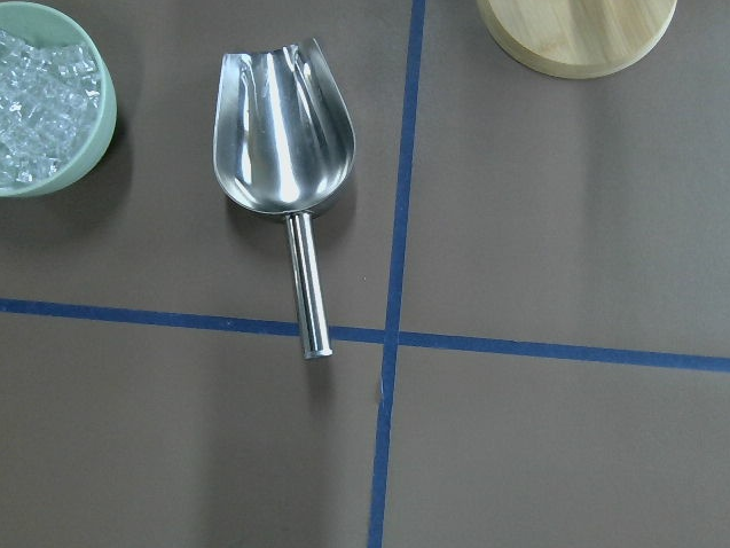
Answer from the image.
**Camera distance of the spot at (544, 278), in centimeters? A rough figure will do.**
38 centimeters.

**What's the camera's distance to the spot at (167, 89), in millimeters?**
407 millimeters.

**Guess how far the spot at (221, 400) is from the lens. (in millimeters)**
381 millimeters.

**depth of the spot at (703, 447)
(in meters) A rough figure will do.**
0.37 meters.

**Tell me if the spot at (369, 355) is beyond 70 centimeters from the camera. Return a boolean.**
False

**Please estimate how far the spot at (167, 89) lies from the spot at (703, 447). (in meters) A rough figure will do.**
0.47 meters.

